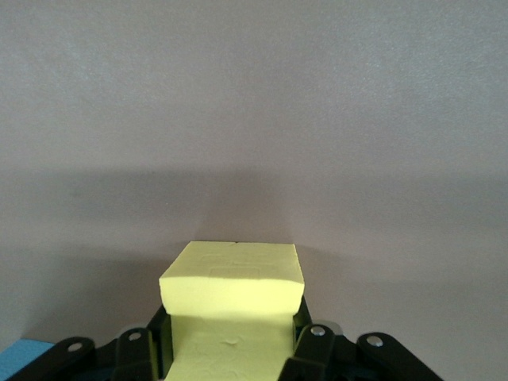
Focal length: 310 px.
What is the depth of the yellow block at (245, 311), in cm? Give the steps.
Real size ≈ 5.5 cm
Edge pixels: (167, 311), (296, 311)
Size in pixels = 296 − 167 = 129 px
Distance from the camera = focal length × real size ÷ size in pixels = 310 × 5.5 ÷ 129 = 13.2 cm
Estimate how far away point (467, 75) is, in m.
0.158
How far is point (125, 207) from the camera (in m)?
0.184
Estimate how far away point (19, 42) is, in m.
0.170
